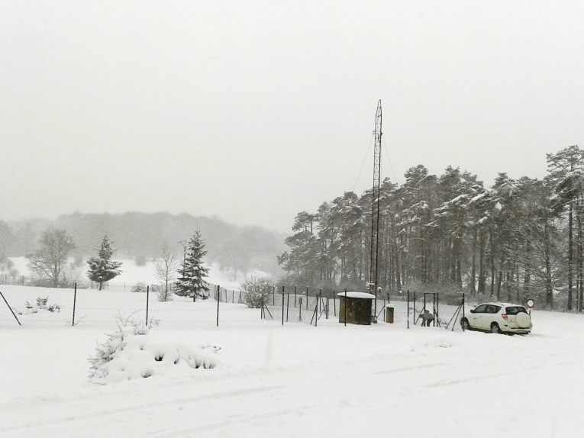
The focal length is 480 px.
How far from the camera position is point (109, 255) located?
2597 inches

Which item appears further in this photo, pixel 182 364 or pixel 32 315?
pixel 32 315

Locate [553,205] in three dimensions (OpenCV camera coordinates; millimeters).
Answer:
(22630, -1154, 42306)

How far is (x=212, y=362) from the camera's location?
10.5m

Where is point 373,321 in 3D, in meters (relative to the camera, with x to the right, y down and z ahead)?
(4.41, 5.56, 26.22)

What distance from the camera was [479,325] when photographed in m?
22.4

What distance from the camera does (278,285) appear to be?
62911 mm

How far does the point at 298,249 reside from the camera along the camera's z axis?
252 feet

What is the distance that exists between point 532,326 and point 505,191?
2574cm

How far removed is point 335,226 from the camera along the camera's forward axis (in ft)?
240

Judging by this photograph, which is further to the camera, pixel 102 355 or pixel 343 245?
pixel 343 245

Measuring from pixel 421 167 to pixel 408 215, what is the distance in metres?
7.41

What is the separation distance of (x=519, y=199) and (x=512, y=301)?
32.0 ft

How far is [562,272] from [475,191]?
13238mm

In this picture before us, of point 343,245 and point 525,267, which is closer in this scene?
point 525,267

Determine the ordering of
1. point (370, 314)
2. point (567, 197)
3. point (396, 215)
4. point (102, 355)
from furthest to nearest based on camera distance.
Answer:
point (396, 215), point (567, 197), point (370, 314), point (102, 355)

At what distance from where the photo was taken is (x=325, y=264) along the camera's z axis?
69840 millimetres

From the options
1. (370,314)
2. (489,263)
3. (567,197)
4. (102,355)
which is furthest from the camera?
(489,263)

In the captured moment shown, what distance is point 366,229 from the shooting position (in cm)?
6516

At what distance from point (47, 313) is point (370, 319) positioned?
1800cm

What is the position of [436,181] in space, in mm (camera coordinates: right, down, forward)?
(17644, -4627, 59523)

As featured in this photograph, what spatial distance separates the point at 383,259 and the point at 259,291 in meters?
30.9

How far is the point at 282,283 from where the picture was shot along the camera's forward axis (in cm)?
7143
